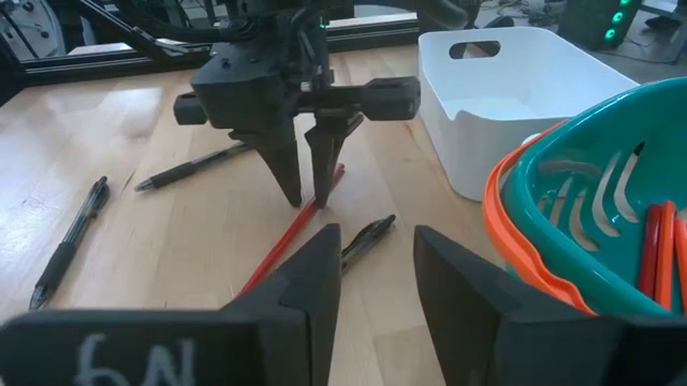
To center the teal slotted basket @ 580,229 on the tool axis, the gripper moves 15.5 centimetres to the right and 5.4 centimetres down.
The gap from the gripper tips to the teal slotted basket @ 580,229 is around 20.5 centimetres.
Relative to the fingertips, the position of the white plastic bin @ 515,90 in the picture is higher.
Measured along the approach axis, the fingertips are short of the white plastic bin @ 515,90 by 31.7 centimetres.
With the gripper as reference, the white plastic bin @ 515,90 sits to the right.
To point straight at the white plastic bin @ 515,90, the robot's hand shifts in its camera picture up.
